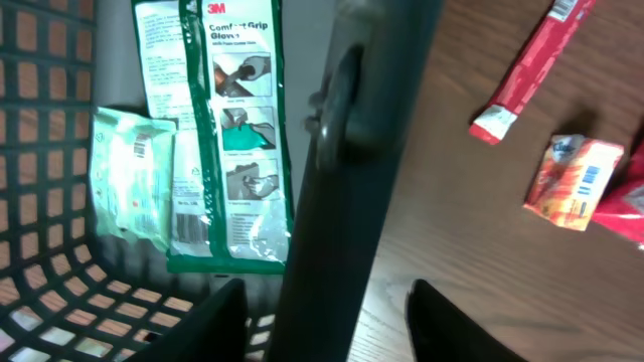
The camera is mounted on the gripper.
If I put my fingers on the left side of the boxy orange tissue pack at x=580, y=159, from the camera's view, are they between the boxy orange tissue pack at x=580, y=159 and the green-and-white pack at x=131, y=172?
yes
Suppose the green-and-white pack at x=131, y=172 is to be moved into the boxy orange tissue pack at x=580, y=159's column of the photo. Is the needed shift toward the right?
yes
